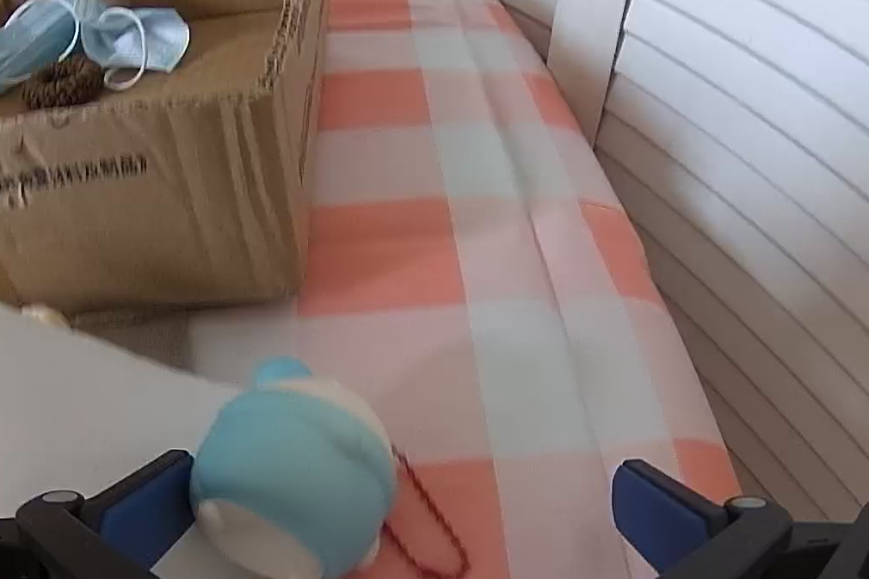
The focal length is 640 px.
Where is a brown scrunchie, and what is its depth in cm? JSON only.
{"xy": [74, 81], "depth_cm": 27.0}
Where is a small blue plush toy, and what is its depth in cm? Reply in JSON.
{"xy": [293, 477], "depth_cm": 12.4}
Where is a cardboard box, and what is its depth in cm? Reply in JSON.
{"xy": [169, 189], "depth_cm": 16.3}
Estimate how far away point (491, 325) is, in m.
0.203
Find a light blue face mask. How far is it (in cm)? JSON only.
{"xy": [131, 42], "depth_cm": 30.4}
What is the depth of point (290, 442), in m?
0.127
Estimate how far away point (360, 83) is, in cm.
30.8
